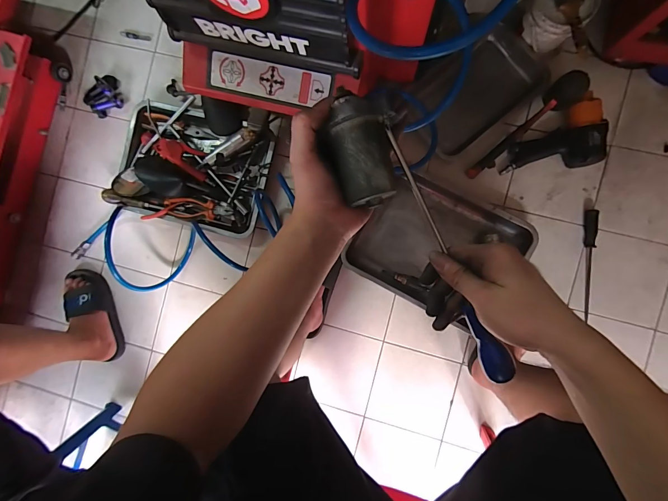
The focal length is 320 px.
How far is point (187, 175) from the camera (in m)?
0.781
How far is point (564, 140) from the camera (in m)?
0.714
